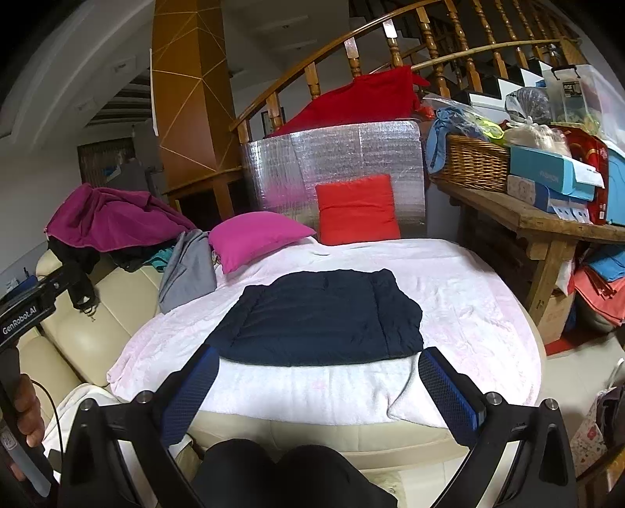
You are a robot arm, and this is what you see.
| the dark blue garment at (320,315) or point (435,131) in front | dark blue garment at (320,315) |
| the red pillow at (356,211) depth from viewpoint (cm) | 118.5 |
| direct distance the dark blue garment at (320,315)–the pink pillow at (254,235) (cm) | 51.7 |
| Euclidean distance point (509,180) to the red pillow at (356,211) (cm) | 76.4 |
| depth reading for the pink pillow at (254,235) (cm) | 93.1 |
